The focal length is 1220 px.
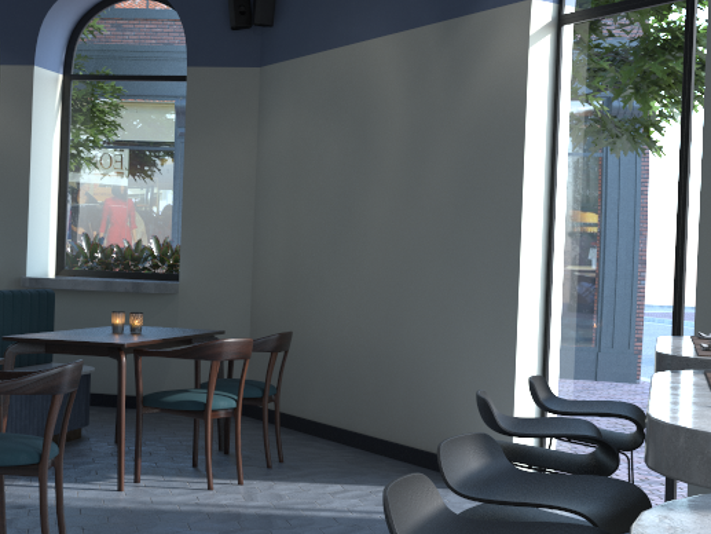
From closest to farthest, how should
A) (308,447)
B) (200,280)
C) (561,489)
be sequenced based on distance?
(561,489) < (308,447) < (200,280)

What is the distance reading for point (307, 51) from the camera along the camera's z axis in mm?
8781

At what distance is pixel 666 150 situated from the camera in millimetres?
5958

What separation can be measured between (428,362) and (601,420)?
135 cm

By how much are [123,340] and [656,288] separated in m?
2.78

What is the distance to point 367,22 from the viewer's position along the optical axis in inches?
318

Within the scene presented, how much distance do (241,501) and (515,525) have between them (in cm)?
410

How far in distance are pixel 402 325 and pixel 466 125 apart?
1341 mm

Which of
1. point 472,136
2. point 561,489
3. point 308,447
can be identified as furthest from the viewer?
point 308,447

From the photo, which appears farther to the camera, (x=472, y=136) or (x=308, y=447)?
(x=308, y=447)

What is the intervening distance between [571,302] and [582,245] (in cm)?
31

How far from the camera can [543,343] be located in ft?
22.0

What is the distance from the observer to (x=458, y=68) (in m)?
7.15

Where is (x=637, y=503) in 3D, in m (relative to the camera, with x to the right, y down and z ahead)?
(0.61, 0.51, 2.59)

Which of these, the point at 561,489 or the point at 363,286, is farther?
the point at 363,286

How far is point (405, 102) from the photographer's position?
301 inches

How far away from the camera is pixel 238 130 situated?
9.48 metres

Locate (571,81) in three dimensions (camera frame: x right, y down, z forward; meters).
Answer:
(1.18, -1.01, 6.59)

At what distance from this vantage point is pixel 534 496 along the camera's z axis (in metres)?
2.57

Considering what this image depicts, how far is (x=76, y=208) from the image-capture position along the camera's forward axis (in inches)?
408

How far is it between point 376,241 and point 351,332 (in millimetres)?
662

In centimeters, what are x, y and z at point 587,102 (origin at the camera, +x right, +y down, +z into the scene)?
(124, -88, 647)

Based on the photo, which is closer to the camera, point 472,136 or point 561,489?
point 561,489
